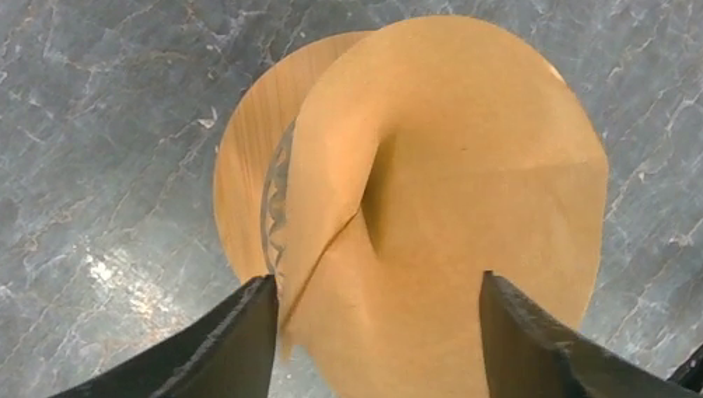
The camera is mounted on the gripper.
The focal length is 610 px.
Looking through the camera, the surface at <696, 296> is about 456 mm away.
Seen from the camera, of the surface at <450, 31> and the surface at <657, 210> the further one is the surface at <657, 210>.
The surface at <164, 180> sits 351 mm from the camera.
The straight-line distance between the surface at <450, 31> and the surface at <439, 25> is 3 mm.
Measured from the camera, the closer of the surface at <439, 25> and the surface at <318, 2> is the surface at <439, 25>.
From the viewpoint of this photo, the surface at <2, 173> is 331 mm away.
